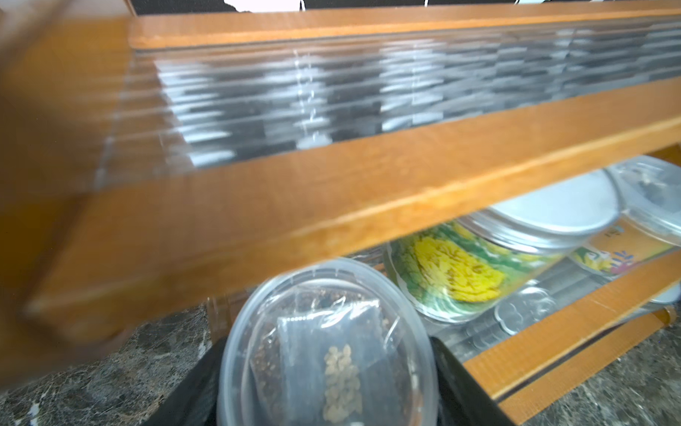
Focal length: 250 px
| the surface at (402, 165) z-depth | 0.045 meters |
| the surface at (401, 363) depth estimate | 0.082 meters |
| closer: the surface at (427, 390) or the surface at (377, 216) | the surface at (377, 216) |
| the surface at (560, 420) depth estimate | 0.276 meters |
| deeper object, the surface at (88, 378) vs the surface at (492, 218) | the surface at (88, 378) |
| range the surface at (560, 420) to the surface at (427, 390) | 0.328 meters |
